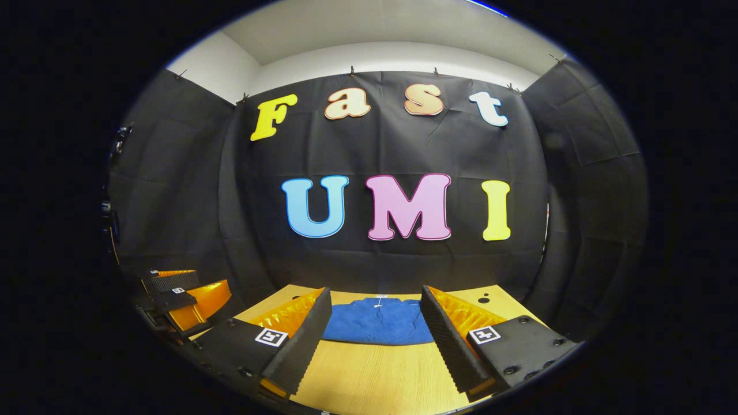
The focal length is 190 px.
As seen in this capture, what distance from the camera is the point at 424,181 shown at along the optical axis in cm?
75.2

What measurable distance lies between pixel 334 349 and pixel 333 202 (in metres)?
0.66

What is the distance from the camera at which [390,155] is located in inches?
30.89

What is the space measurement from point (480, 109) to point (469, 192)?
0.60 meters

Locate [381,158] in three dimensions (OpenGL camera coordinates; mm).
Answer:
(44, 270, -789)

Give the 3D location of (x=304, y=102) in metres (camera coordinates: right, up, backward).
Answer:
(-0.380, 0.712, -0.831)

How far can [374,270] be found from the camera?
82.4 centimetres

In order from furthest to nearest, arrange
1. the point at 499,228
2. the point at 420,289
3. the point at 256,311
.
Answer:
1. the point at 420,289
2. the point at 499,228
3. the point at 256,311

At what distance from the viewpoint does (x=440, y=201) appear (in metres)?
0.74

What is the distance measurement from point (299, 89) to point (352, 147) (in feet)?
2.05

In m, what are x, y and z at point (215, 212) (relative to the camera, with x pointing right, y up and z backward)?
(-0.808, 0.001, -0.712)

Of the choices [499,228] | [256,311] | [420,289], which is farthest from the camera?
[420,289]

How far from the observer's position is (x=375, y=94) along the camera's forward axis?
0.80 m

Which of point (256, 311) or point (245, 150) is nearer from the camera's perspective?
point (256, 311)

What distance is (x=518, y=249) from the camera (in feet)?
2.29

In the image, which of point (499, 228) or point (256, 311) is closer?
point (256, 311)

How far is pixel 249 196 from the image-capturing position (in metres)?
0.84

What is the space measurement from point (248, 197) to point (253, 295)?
63.8cm

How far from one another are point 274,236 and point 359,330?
26.00 inches

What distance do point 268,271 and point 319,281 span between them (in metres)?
0.30

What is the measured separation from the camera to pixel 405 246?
2.562 ft

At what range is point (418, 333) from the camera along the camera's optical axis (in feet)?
1.47

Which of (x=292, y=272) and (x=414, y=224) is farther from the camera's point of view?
(x=292, y=272)
